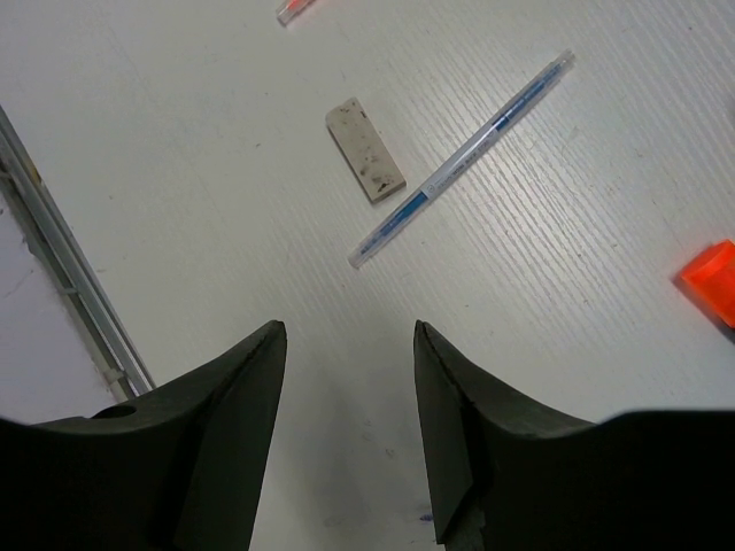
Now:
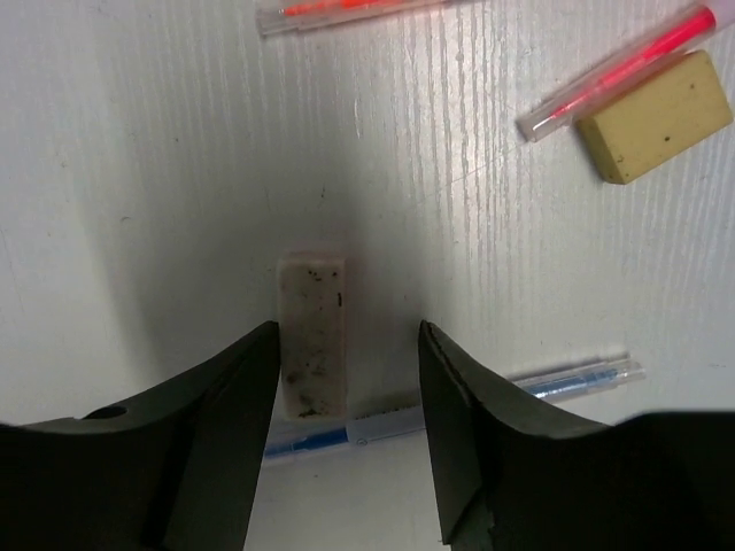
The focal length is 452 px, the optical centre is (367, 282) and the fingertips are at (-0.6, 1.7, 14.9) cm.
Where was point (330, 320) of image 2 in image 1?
[364, 127]
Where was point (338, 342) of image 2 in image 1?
[375, 137]
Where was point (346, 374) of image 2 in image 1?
[389, 153]
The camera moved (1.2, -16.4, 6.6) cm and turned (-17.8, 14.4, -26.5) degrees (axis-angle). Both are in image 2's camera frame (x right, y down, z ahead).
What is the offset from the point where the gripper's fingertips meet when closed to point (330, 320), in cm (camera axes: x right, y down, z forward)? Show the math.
Same point in image 1: (364, 127)
Lens distortion: small
Corrected for the turn = (364, 127) rotated by (17.8, -14.4, 26.5) degrees = (362, -63)
Disparity in y = -63 - 320 = -383 px
Pixels from centre = -63 - 282 = -345 px
Depth = (focal length * move down - pixels from centre * move ahead) / disparity = (452 * (-16.4) - (-345) * 6.6) / (-383) = (-7412.8 - (-2277)) / (-383) = -5135.8 / (-383) = 13.4 cm
Right of the camera = (x - centre x) * depth / focal length = (330 - 367) * 13.4 / 452 = -1.1 cm
Down from the camera = (y - centre y) * depth / focal length = (320 - 282) * 13.4 / 452 = 1.1 cm
Offset = (right, down, depth) - fingertips = (-1.1, 1.1, 13.4) - (-0.6, 1.7, 14.9) = (-0.5, -0.6, -1.5) cm
Would the fingertips close on that exact spot? maybe
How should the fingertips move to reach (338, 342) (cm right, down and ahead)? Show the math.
Same point in image 1: (375, 137)
Lens distortion: small
Corrected for the turn = (375, 137) rotated by (17.8, -14.4, 26.5) degrees = (367, -43)
Disparity in y = -43 - 342 = -385 px
Pixels from centre = -43 - 282 = -325 px
Depth = (focal length * move down - pixels from centre * move ahead) / disparity = (452 * (-16.4) - (-325) * 6.6) / (-385) = (-7412.8 - (-2145)) / (-385) = -5267.8 / (-385) = 13.7 cm
Right of the camera = (x - centre x) * depth / focal length = (338 - 367) * 13.7 / 452 = -0.9 cm
Down from the camera = (y - centre y) * depth / focal length = (342 - 282) * 13.7 / 452 = 1.8 cm
Offset = (right, down, depth) - fingertips = (-0.9, 1.8, 13.7) - (-0.6, 1.7, 14.9) = (-0.3, 0.1, -1.2) cm
Would the fingertips close on that exact spot? yes
